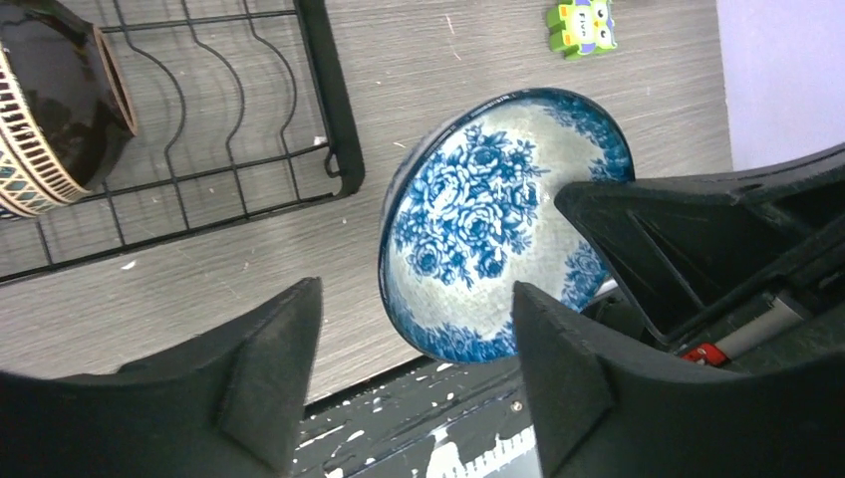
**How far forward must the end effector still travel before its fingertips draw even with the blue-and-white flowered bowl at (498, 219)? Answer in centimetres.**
Still 6.6 centimetres.

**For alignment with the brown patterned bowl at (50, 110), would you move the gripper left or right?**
Hmm, left.

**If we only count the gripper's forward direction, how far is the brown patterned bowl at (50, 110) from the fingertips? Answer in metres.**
Roughly 0.068 metres ahead of the tips.

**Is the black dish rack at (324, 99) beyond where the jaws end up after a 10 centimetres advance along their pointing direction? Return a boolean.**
true

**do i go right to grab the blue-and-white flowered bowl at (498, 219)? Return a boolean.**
true

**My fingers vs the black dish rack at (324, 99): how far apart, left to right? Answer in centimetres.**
It's 6.3 centimetres to the left.

